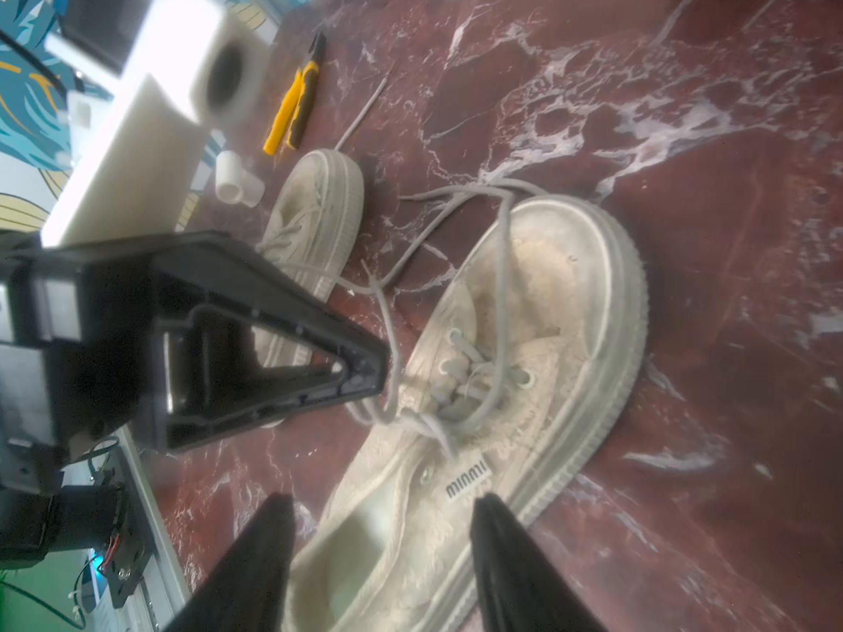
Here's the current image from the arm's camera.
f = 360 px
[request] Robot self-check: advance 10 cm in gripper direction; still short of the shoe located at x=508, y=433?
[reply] no
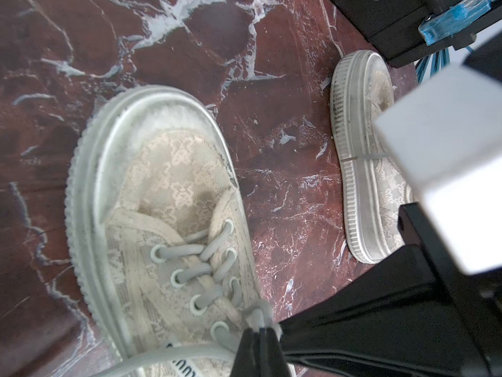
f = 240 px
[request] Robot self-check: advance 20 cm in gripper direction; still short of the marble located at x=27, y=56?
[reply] no
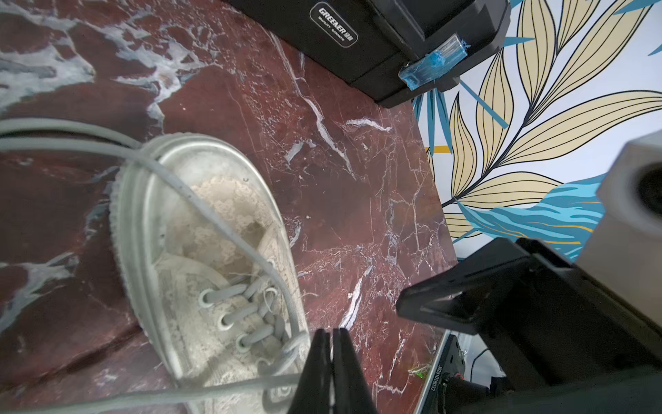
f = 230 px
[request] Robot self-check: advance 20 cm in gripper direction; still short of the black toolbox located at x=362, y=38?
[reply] yes
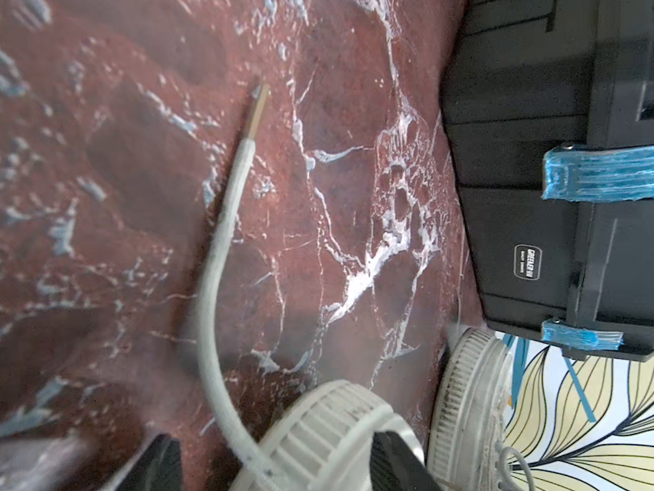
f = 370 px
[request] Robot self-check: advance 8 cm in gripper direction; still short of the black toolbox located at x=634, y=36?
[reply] yes
